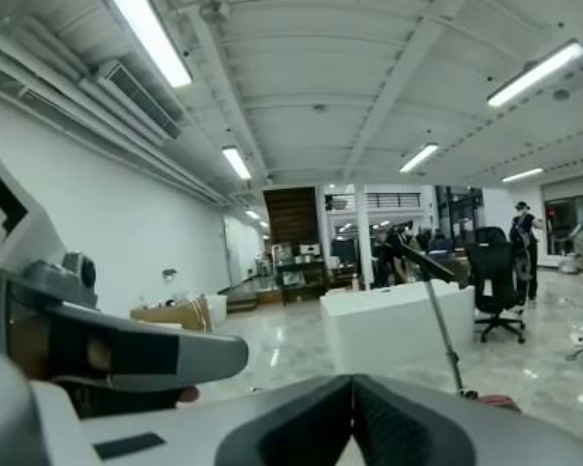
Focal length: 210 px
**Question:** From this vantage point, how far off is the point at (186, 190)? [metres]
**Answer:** 4.12 m

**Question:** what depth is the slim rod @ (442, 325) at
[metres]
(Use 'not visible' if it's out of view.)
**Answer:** 0.68 m

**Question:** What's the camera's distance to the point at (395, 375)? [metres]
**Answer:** 1.28 m

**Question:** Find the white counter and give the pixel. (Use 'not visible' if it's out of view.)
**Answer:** (396, 320)

